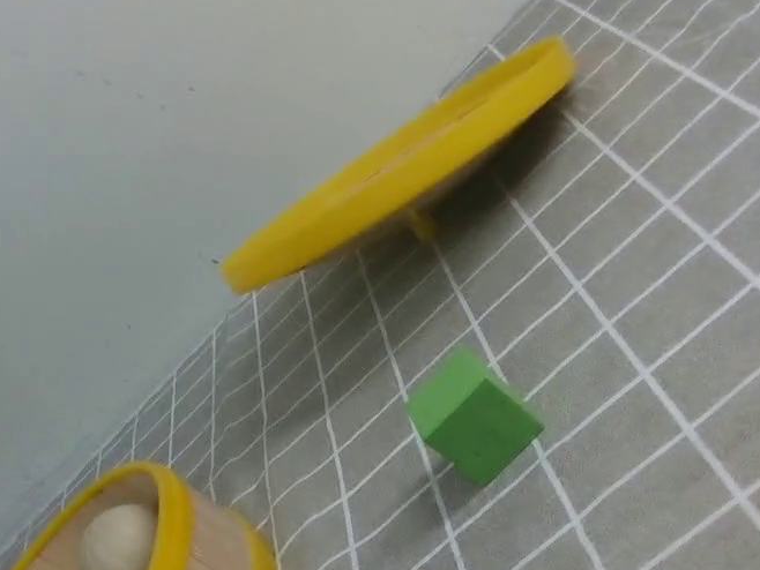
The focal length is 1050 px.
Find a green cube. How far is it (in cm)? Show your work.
Position in the image: (478, 427)
Edge pixels: (430, 377), (512, 460)
Span in pixels = sqrt((512 - 430)**2 + (460 - 377)**2) = 117 px
Physical span ~ 4.6 cm
Distance = focal length * physical span / span in pixels = 1050 * 4.6 / 117 = 41.3 cm
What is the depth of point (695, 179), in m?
0.420
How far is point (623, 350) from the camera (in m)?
0.392
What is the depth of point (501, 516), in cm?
38.9
